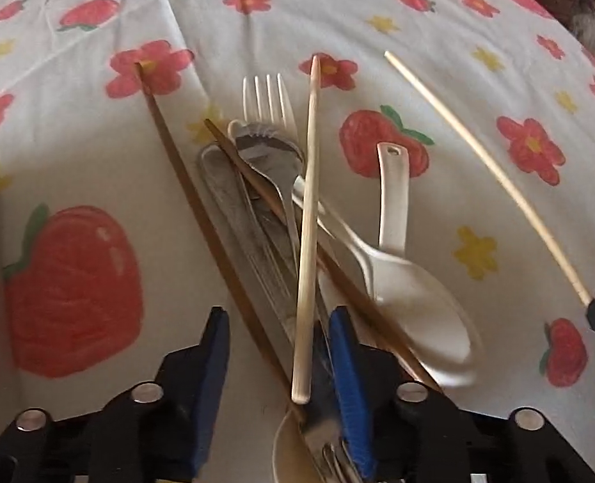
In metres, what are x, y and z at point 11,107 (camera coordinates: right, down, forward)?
(-0.176, -0.080, 0.185)

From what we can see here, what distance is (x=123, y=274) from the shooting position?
0.498 feet

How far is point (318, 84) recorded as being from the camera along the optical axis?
212mm

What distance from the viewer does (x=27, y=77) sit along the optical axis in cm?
19.8

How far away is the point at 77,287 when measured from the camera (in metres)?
0.146

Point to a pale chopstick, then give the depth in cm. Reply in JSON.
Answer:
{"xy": [310, 201], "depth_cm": 15.2}

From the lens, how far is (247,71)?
0.695 feet

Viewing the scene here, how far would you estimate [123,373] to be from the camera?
0.134 meters

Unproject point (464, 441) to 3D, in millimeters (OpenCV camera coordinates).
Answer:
(32, 39, 64)

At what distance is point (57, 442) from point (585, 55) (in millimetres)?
483

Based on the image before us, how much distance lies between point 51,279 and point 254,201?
0.098 metres

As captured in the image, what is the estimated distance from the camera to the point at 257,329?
14.9cm

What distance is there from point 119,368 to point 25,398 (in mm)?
45

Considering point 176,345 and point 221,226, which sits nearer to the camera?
point 176,345

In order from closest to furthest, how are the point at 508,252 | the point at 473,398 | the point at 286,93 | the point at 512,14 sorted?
the point at 473,398 < the point at 508,252 < the point at 286,93 < the point at 512,14

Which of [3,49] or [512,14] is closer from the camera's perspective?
[3,49]

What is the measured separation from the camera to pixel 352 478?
0.360ft

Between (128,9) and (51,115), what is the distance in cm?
11.4
